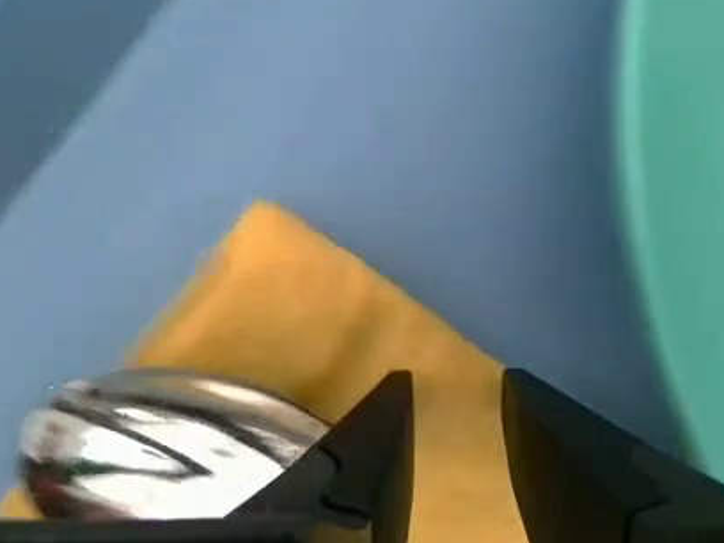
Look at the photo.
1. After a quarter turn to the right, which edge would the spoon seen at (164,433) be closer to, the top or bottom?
top
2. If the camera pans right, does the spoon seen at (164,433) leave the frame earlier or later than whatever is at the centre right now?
earlier
